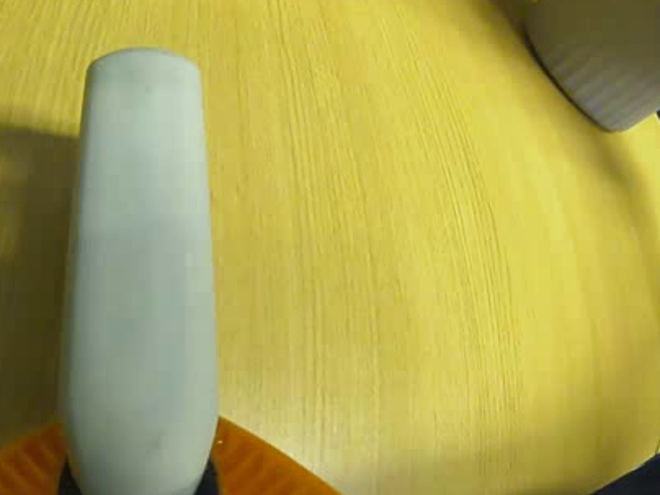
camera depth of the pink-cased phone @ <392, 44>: Not visible
